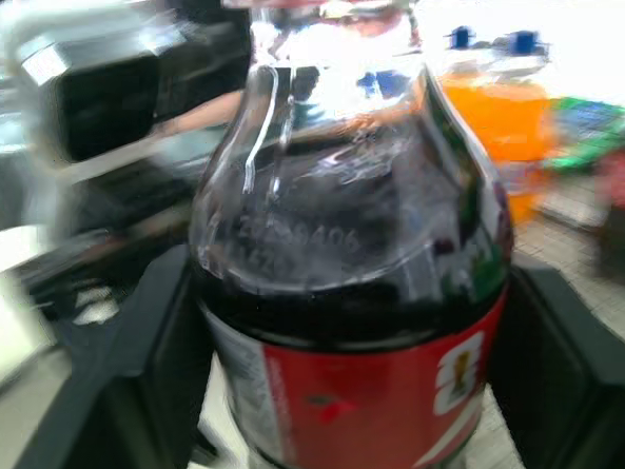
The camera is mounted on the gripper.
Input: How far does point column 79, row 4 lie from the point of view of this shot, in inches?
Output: Approximately 4.5 in.
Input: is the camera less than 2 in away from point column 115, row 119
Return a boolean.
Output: false
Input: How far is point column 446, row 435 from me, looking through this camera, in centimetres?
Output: It's about 7.2 cm away.
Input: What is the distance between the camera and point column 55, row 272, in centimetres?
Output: It's roughly 13.0 cm from the lens.
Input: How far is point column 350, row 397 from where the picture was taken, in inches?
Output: 2.4 in from the camera.
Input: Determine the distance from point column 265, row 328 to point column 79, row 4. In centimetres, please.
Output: Straight line: 11.3 cm.
